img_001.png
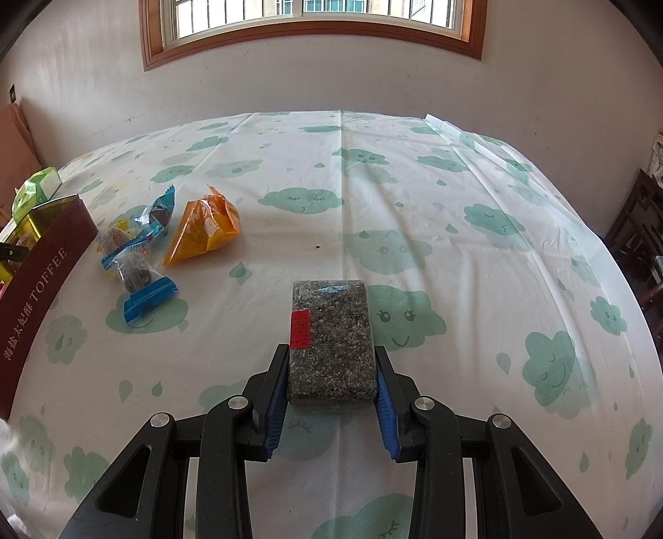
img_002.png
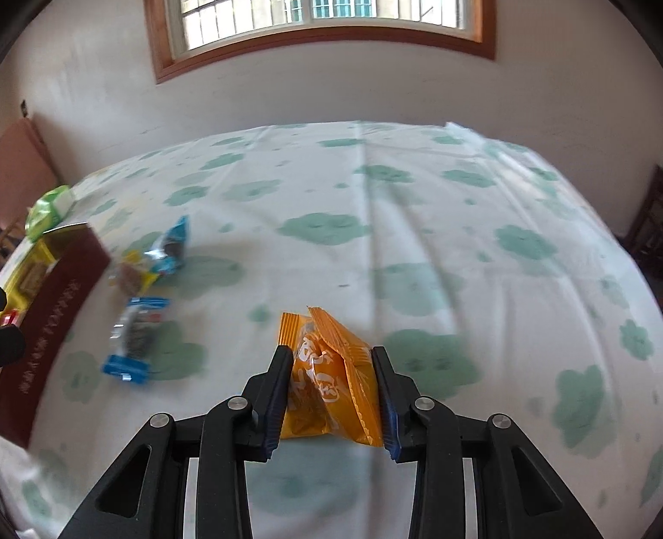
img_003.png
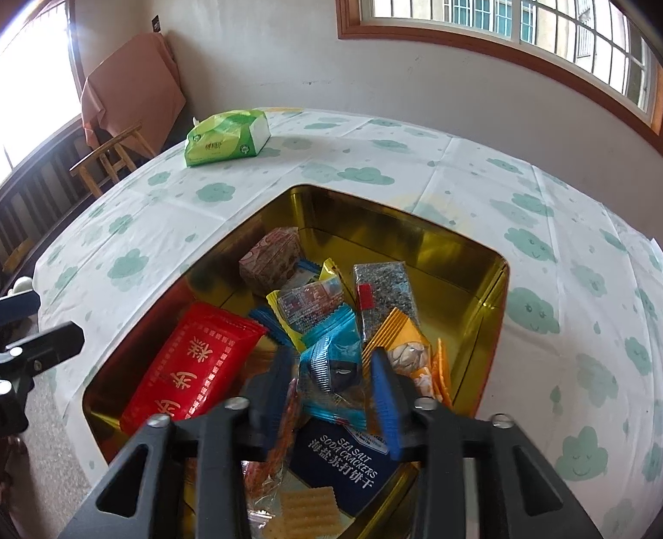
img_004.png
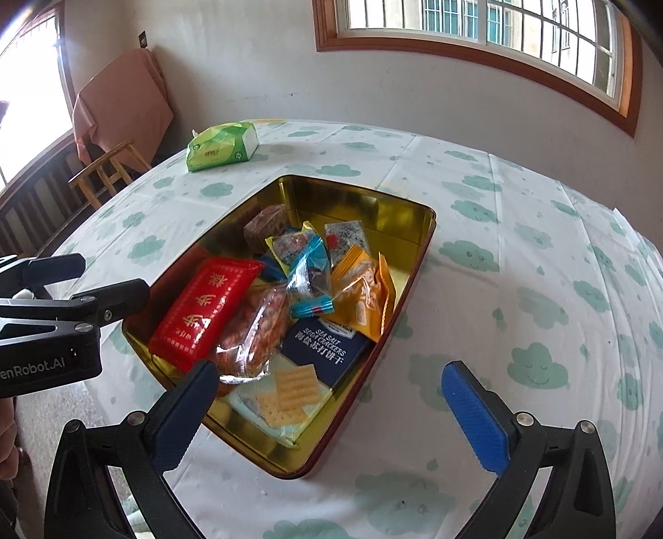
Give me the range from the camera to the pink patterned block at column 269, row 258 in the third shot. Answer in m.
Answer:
0.179 meters
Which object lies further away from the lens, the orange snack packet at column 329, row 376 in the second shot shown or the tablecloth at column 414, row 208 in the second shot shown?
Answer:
The tablecloth
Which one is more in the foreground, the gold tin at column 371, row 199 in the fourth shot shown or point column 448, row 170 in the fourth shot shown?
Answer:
The gold tin at column 371, row 199 in the fourth shot shown
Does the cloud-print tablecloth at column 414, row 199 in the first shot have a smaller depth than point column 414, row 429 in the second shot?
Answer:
No
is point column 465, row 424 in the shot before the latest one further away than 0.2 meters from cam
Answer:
No
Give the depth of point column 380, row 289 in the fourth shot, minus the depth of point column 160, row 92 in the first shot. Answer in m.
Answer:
-0.719 meters
